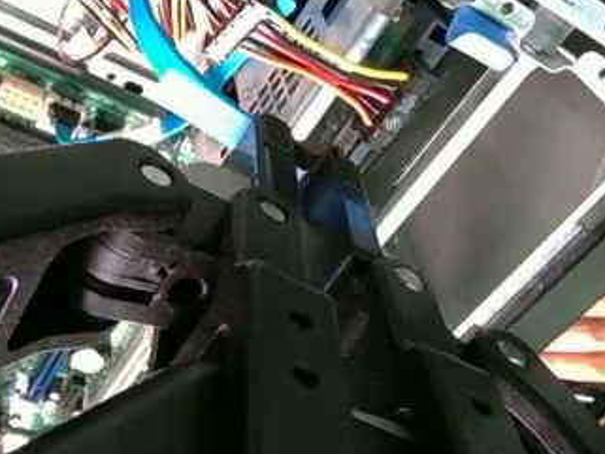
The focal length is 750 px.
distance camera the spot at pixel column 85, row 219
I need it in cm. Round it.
9 cm
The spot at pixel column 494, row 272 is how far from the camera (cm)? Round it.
26 cm
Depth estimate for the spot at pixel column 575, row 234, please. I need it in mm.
223 mm
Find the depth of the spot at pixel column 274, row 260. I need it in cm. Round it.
11 cm
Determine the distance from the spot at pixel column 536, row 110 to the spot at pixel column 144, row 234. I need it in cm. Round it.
21 cm
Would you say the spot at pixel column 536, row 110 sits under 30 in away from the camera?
yes
